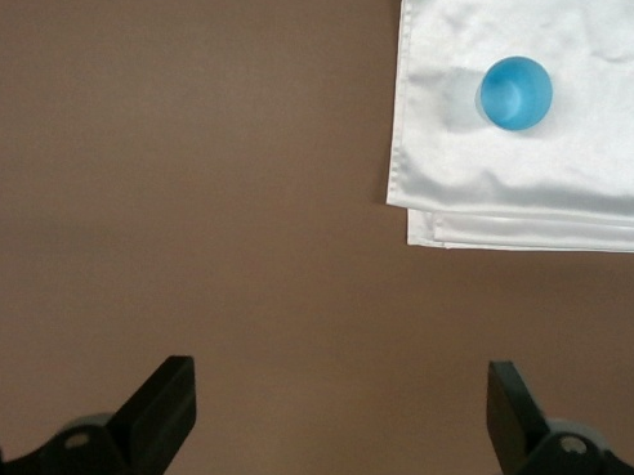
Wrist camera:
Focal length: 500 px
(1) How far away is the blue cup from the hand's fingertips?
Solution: around 17.6 inches
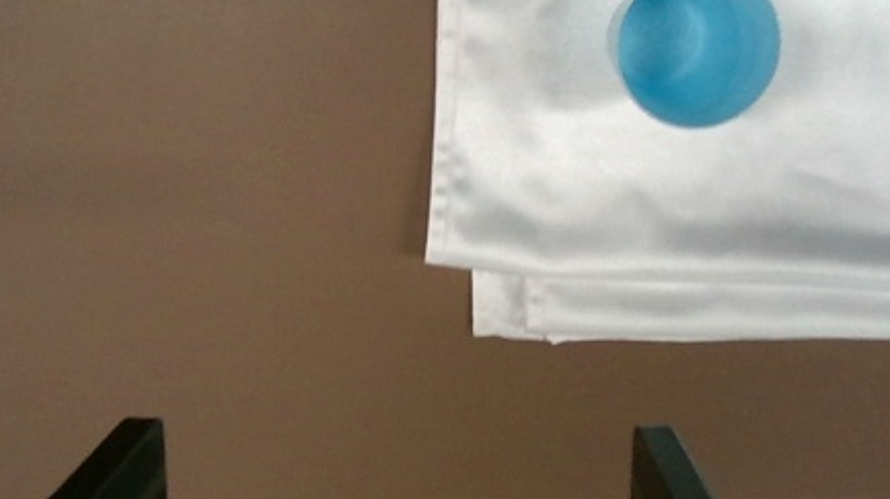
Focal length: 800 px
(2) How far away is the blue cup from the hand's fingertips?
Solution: around 13.0 inches
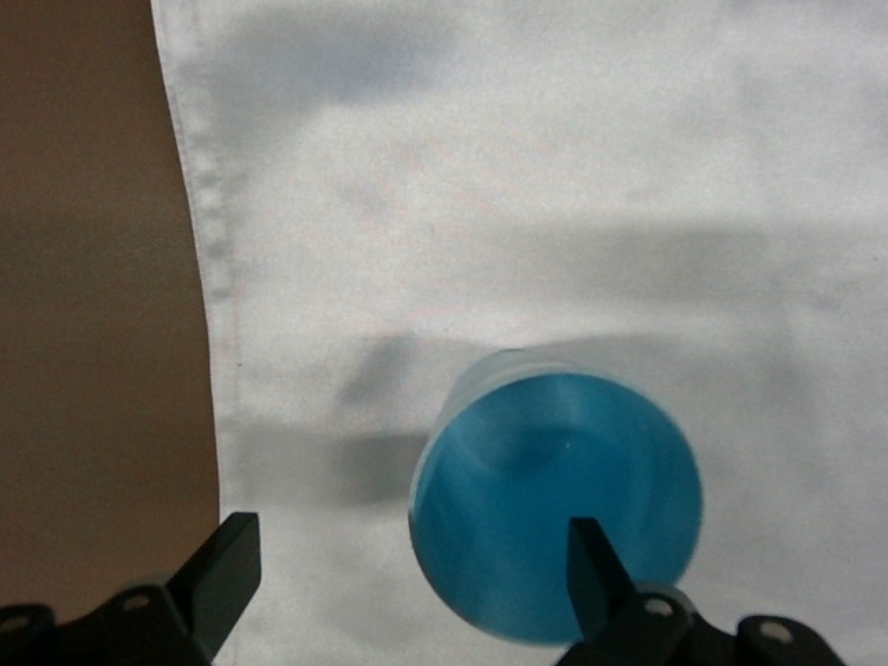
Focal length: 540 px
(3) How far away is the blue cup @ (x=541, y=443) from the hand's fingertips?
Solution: around 2.8 inches
